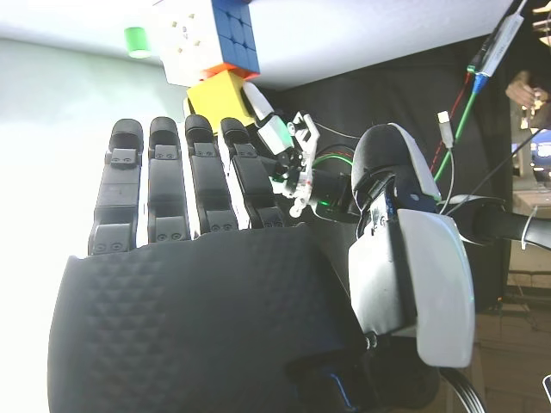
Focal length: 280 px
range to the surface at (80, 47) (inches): 16.5
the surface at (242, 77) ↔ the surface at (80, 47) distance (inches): 11.2
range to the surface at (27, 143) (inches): 14.6
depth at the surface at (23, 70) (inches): 14.6
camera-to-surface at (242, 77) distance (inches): 15.0
